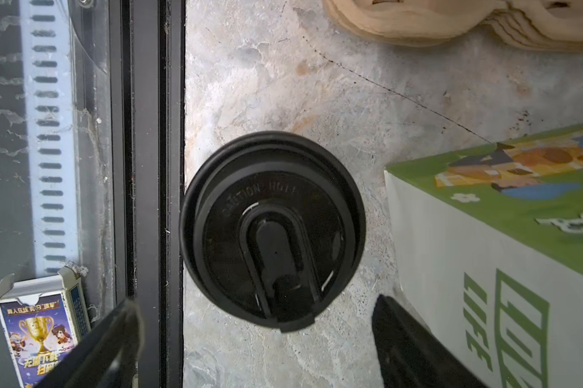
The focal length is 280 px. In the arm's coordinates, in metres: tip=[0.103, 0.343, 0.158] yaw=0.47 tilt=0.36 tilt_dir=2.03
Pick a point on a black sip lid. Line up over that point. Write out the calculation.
Black sip lid: at (272, 211)
Spot straight below the gripper: (251, 269)
Offset right in the image: about 0.009 m
Offset up in the image: about 0.025 m
Image right, in the arm's axes = (cos(yaw), sin(yaw)) = (cos(0.47), sin(0.47)) = (0.892, 0.453)
Image up, in the arm's axes = (-sin(yaw), cos(yaw)) = (-0.453, 0.892)
Move = offset right * image right + offset up * image up = 0.009 * (0.892, 0.453) + 0.025 * (-0.453, 0.892) = (-0.003, 0.026) m
Target = tip + move = (0.103, 0.343) + (-0.003, 0.026) = (0.100, 0.369) m
Length of the move = sqrt((-0.003)^2 + 0.026^2) = 0.026 m
Lined up already (within 0.02 m)? 0.026 >= 0.02, so no
